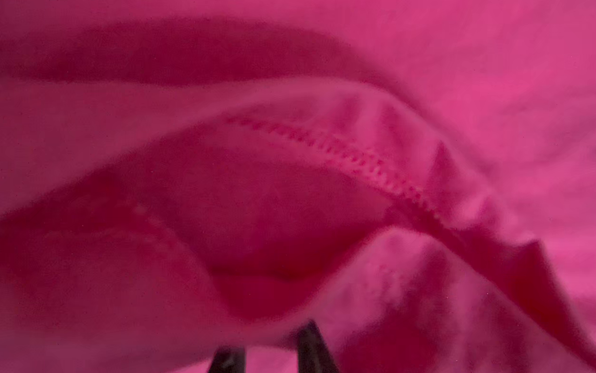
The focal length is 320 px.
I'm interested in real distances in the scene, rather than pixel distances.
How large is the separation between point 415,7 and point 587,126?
0.207ft

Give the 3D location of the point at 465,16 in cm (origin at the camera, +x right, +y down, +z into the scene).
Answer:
(4.6, -4.4, 8.7)

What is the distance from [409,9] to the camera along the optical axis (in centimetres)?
8.5

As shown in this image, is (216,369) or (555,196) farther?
(555,196)

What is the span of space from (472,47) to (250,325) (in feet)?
0.314

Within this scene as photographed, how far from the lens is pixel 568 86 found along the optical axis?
0.097 m

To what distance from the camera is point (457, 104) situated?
9.4 cm

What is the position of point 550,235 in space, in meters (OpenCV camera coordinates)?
(0.081, 0.014, 0.112)

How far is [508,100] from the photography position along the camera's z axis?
0.096 metres

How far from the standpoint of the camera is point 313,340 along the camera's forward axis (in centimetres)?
8.5

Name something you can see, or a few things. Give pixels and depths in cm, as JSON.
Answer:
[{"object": "pink t-shirt", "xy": [526, 69], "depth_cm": 9.4}]

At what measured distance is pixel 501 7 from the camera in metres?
0.088

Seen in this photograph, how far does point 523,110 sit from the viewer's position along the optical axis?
0.319 feet

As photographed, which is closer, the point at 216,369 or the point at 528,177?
the point at 216,369

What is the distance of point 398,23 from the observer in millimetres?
85

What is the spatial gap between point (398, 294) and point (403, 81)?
2.65 inches

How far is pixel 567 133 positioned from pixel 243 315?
0.357ft
